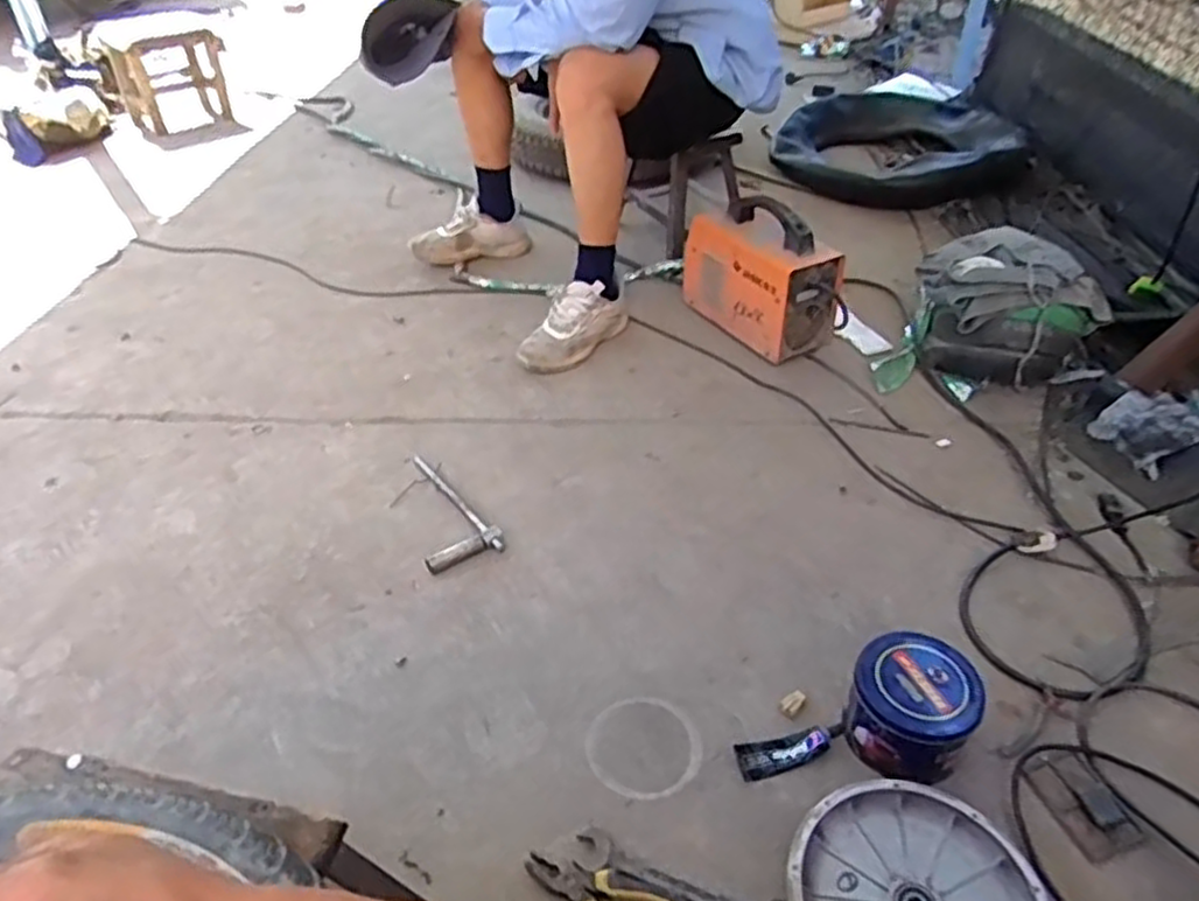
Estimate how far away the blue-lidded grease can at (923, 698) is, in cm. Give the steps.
Edge pixels: (914, 632), (915, 781)
Physical size ≈ 15.7 cm
Apparent size = √((915 − 914)² + (781 − 632)²) = 149 px
Focal length ≈ 810 px
Distance = focal length × physical size ÷ apparent size = 810 × 15.7 ÷ 149 = 85.3 cm
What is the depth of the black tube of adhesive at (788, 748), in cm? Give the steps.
Edge pixels: (735, 755), (843, 731)
Physical size ≈ 11.8 cm
Apparent size = √((843 − 735)² + (755 − 731)²) = 111 px
Distance = focal length × physical size ÷ apparent size = 810 × 11.8 ÷ 111 = 86.1 cm
